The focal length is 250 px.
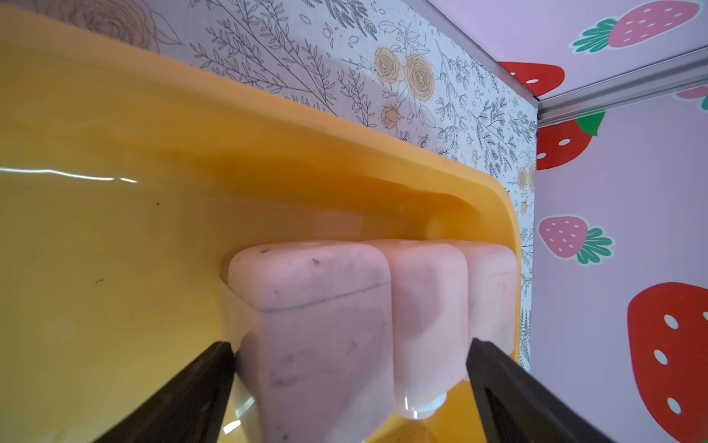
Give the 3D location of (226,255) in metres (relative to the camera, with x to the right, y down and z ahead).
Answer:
(-0.067, 0.020, 0.137)

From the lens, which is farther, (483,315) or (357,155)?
(483,315)

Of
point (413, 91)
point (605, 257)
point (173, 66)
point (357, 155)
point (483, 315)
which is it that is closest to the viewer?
point (173, 66)

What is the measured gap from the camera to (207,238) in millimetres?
131

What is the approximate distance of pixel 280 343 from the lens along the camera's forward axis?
73mm

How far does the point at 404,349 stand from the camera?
103 millimetres

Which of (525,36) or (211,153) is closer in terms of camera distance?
(211,153)

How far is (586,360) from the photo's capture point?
378mm

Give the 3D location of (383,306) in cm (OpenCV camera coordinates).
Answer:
(1.3, 3.2, 9.5)

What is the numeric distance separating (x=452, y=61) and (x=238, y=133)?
0.254 metres

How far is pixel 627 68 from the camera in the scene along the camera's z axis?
337mm

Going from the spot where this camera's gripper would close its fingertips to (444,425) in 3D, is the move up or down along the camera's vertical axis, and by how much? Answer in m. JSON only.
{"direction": "down", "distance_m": 0.116}

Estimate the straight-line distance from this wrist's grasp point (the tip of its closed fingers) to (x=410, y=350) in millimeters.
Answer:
27

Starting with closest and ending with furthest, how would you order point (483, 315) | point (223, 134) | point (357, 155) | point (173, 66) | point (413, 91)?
1. point (173, 66)
2. point (223, 134)
3. point (357, 155)
4. point (483, 315)
5. point (413, 91)

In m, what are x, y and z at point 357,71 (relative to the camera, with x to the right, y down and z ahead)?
(0.006, -0.104, 0.189)

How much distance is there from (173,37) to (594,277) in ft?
1.813

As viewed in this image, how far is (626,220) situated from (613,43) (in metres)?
0.222

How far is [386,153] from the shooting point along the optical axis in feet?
0.357

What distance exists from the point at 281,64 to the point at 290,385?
162mm

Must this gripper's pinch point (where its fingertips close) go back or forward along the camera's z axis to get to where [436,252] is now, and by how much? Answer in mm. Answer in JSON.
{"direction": "forward", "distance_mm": 23}

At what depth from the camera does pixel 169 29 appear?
0.409 feet

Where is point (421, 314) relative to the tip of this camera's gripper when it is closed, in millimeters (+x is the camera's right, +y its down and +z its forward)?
(31, -11, 13)

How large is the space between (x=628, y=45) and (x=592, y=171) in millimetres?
159

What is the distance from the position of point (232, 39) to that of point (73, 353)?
16.0 cm

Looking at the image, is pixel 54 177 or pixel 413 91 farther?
pixel 413 91

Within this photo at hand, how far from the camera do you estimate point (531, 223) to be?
0.361 metres

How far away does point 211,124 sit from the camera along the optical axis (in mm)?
83
